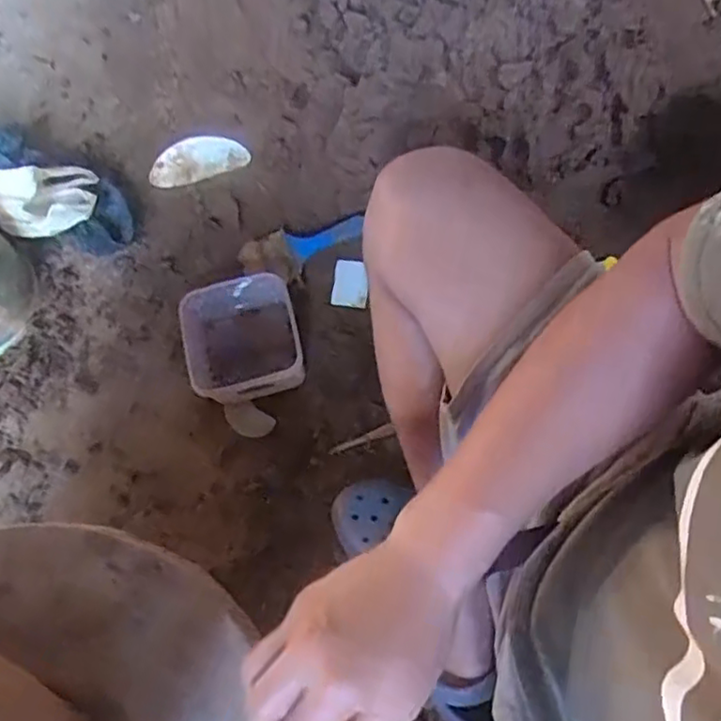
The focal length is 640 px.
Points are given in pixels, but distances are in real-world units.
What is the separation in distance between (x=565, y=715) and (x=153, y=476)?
587mm

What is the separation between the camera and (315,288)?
32.81 inches

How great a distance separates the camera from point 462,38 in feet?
2.58

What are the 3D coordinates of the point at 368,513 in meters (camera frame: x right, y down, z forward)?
(0.009, 0.171, 0.718)

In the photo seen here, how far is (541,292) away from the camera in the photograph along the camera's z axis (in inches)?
19.75

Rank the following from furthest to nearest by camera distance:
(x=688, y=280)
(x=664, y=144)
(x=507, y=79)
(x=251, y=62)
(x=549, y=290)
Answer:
1. (x=251, y=62)
2. (x=664, y=144)
3. (x=507, y=79)
4. (x=549, y=290)
5. (x=688, y=280)

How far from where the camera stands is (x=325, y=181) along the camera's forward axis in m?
0.87

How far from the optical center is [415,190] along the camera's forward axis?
51.5 centimetres

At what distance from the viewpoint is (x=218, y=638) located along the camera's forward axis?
1.620 ft

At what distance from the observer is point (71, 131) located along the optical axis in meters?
0.91

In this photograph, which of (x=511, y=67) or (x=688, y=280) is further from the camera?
(x=511, y=67)

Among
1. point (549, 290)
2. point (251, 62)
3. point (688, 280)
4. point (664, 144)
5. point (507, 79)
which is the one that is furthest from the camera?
point (251, 62)

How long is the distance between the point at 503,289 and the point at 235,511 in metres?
0.45

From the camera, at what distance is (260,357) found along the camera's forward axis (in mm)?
818

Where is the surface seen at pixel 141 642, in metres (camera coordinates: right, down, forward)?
(-0.166, 0.214, 0.486)

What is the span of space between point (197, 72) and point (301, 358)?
1.655ft

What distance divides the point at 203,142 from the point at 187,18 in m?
0.24

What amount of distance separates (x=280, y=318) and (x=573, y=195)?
0.42 metres

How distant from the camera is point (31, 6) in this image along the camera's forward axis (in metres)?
0.95

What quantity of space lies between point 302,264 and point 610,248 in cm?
44.4

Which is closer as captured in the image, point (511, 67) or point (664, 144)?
point (511, 67)

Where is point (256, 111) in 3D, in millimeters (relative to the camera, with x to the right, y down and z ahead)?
(-150, -359, 924)

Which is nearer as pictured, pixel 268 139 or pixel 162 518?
pixel 162 518
